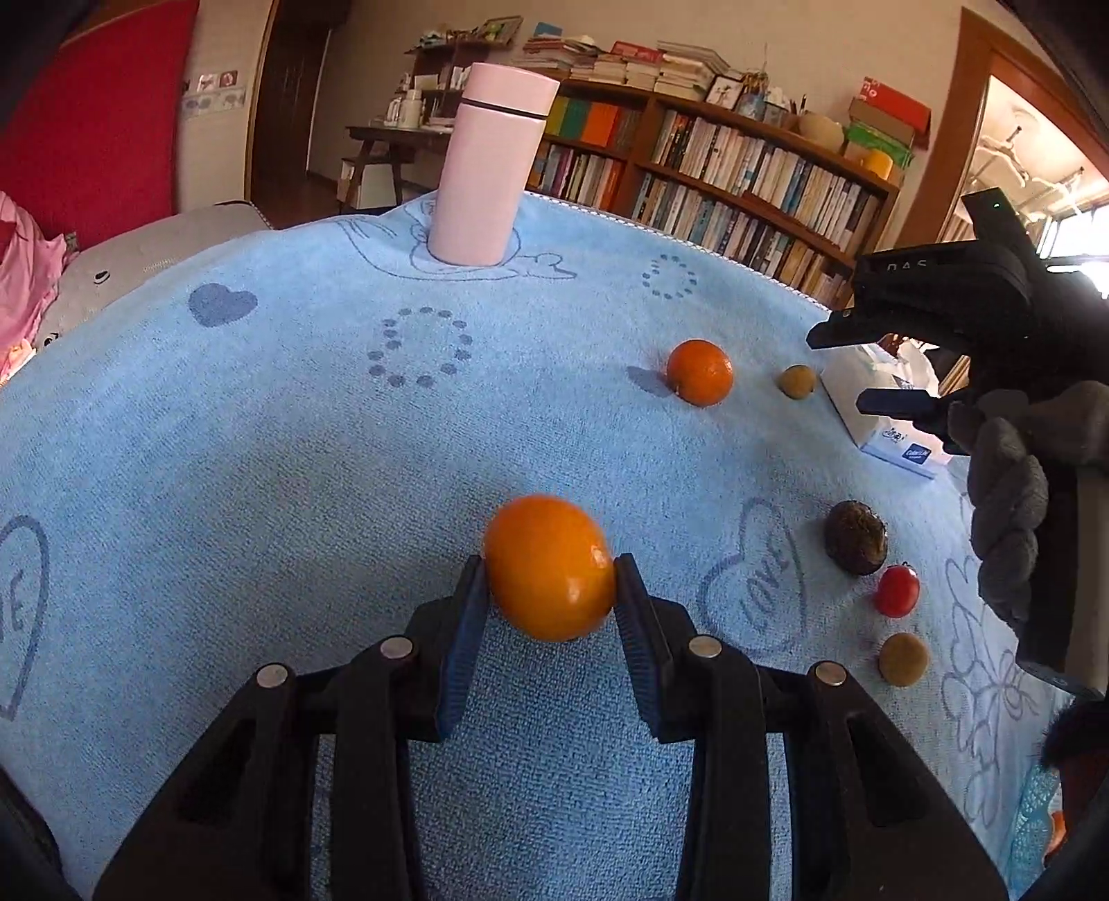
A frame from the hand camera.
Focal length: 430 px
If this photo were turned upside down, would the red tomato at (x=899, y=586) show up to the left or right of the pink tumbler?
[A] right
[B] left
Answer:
[B]
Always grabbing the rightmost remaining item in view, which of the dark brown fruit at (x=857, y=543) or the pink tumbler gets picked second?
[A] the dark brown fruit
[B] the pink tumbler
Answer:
[B]
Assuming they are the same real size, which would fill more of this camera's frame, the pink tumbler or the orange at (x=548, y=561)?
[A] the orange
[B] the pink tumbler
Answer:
[A]
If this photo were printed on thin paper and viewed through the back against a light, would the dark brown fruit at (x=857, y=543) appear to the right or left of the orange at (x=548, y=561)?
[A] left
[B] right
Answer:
[A]
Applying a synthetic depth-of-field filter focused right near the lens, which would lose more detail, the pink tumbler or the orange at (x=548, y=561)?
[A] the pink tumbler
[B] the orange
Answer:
[A]
